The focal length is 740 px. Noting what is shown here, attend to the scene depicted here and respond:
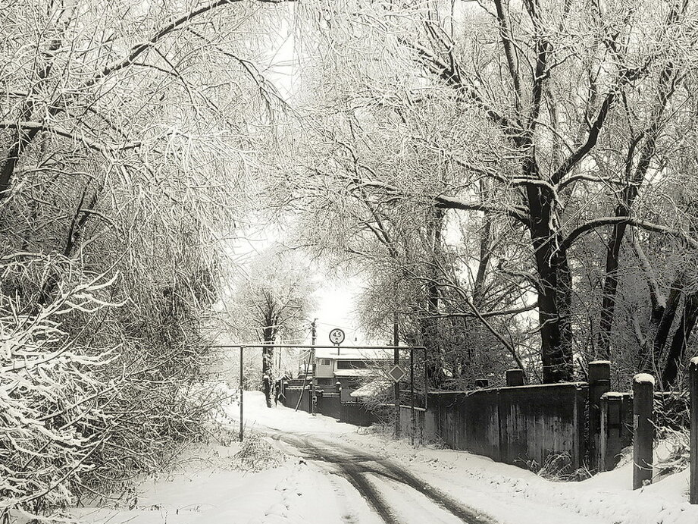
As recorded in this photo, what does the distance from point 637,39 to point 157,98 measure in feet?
26.0

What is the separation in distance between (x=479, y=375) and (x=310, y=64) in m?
16.4

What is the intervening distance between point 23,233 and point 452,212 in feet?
50.1

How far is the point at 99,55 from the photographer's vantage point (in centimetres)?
641

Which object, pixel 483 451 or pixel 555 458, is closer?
pixel 555 458

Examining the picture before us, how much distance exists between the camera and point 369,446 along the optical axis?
79.0 ft

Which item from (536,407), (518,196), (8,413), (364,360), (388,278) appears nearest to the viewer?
(8,413)

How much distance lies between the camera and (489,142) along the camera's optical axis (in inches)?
524

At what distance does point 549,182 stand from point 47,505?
10.2 meters

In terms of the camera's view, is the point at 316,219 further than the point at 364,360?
No

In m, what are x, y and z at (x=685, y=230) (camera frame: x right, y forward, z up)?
(5.51, 12.22, 0.52)

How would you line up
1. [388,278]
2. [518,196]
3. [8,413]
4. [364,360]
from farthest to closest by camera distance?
[364,360] → [388,278] → [518,196] → [8,413]

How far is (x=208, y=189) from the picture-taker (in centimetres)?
652

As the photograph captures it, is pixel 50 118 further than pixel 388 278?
No

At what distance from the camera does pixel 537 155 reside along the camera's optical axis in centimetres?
1503

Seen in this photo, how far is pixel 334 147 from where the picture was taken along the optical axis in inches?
576

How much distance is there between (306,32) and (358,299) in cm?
2034

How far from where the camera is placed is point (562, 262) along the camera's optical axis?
595 inches

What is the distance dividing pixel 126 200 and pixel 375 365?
76.0ft

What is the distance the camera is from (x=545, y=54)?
13.5 m

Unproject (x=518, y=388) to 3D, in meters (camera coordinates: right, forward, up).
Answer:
(3.20, 14.05, -2.39)

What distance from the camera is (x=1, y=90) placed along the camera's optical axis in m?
5.54

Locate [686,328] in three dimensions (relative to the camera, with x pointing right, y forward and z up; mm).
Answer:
(6564, 14535, -1297)
